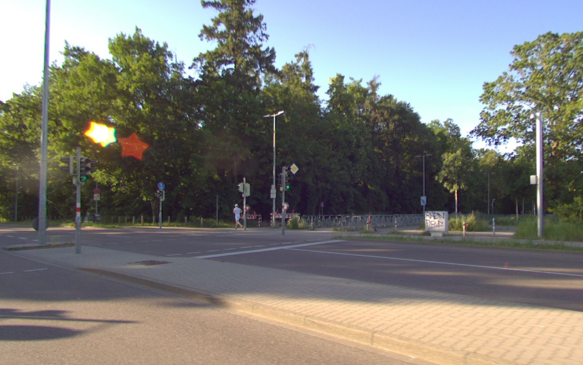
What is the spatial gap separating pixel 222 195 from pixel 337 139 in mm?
15188

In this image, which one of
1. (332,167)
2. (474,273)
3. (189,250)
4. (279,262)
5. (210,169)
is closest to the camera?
(474,273)

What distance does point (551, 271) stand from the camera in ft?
27.4

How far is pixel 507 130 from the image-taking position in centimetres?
5787

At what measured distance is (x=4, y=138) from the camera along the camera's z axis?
2664 inches

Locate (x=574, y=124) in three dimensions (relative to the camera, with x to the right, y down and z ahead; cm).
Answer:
(3277, -657, 4425)

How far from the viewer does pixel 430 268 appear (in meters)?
9.10

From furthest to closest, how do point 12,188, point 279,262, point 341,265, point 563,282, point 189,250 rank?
point 12,188, point 189,250, point 279,262, point 341,265, point 563,282

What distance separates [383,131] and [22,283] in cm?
5953

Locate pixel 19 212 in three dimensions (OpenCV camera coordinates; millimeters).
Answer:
(-42710, 4761, 65842)

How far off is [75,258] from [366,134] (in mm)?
44828

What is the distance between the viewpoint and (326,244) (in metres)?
15.6

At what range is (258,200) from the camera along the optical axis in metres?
46.6

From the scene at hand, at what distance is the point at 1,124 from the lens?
231 ft

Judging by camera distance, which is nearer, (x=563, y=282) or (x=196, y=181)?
(x=563, y=282)

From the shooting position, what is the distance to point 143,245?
17799 mm

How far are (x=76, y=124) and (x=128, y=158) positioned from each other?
5.59m

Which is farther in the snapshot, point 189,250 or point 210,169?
point 210,169

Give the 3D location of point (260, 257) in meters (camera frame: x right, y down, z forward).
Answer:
(-0.90, 2.20, 11.94)

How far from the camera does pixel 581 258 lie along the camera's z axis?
33.6 feet

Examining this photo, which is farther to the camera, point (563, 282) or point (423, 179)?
point (423, 179)

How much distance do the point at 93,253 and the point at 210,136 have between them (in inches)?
912

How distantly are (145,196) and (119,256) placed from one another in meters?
24.7
